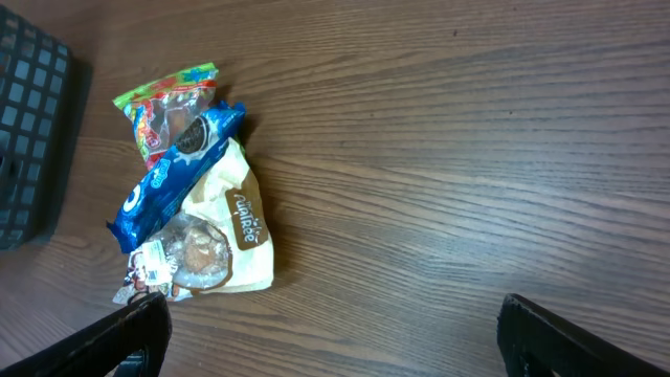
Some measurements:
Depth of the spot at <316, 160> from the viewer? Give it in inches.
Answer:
14.2 inches
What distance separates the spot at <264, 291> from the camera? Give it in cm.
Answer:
35.9 centimeters
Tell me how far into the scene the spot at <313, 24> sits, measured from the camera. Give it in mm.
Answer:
401 millimeters
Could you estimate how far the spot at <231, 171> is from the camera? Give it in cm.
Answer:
35.8 centimeters
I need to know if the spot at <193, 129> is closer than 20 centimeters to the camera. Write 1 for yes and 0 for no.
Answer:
0
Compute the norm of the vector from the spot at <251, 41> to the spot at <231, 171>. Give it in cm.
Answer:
19.2 centimeters
